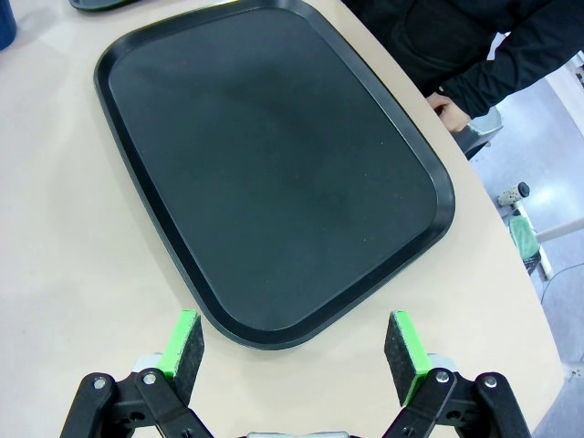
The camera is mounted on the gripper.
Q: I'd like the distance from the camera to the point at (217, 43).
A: 30.6 centimetres
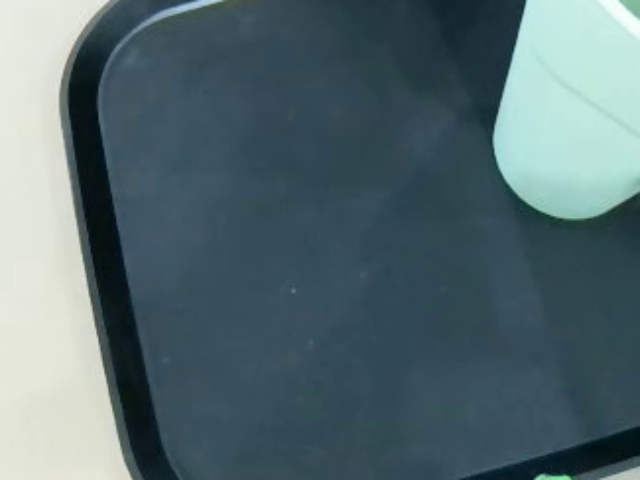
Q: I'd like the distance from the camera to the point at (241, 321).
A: 29.3 centimetres
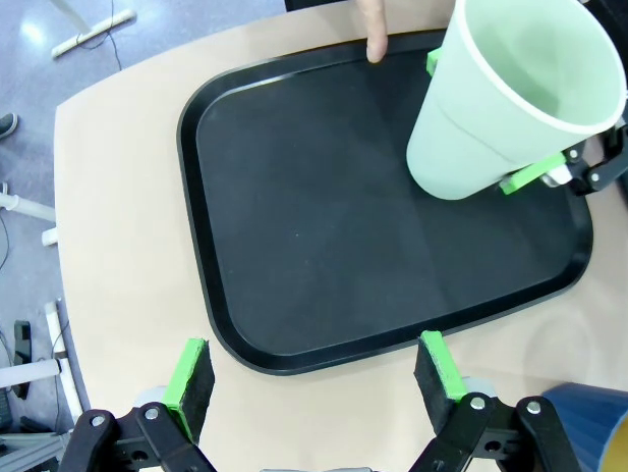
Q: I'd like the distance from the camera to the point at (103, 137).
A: 32.6 centimetres
